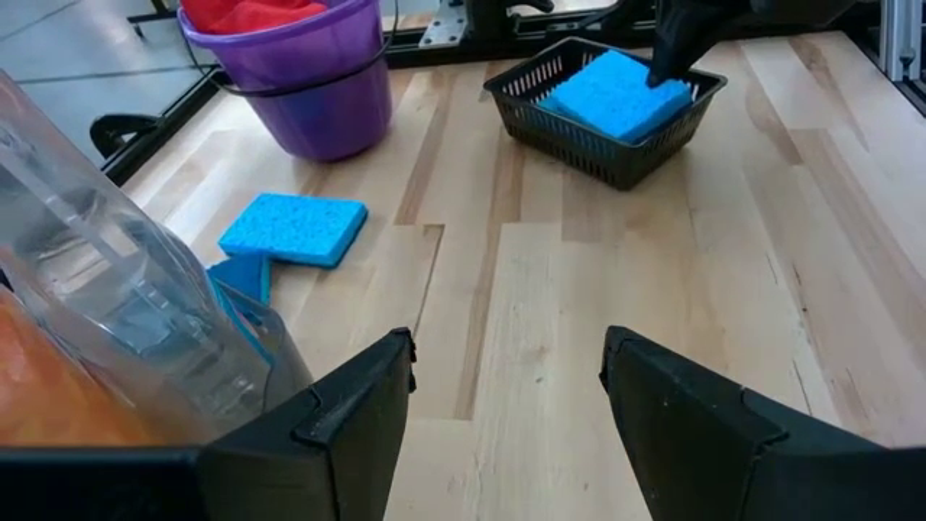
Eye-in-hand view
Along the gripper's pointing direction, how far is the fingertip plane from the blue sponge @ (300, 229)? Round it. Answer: 25cm
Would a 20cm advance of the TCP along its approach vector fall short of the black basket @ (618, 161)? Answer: yes
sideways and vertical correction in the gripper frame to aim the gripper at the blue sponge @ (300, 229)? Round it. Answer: 14cm to the left and 4cm down
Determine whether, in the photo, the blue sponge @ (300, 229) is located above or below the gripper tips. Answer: above
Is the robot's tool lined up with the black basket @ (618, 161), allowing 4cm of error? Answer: no
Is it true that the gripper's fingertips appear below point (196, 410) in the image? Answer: no
